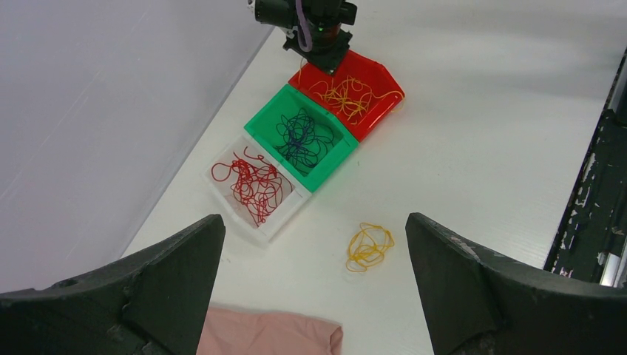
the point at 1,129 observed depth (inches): 19
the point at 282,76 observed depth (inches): 29
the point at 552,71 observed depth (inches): 20
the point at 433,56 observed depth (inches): 24
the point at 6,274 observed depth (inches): 22
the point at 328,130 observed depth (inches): 24
